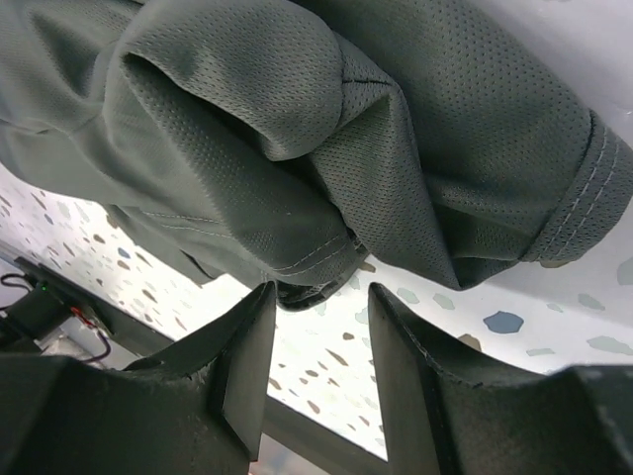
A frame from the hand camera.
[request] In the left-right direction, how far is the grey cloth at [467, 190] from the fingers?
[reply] 0.039 m right.
